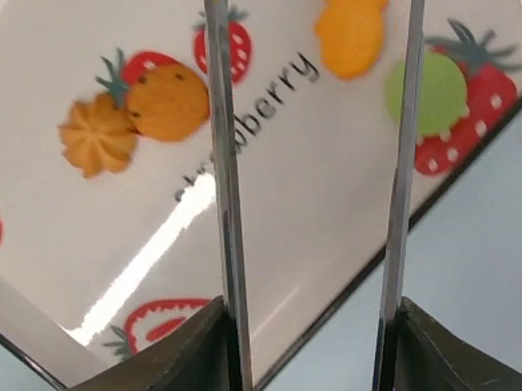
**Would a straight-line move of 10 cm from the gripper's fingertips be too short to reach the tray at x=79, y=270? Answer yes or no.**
yes

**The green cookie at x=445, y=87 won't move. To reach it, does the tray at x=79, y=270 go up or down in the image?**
up

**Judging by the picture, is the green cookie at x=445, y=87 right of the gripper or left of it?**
right

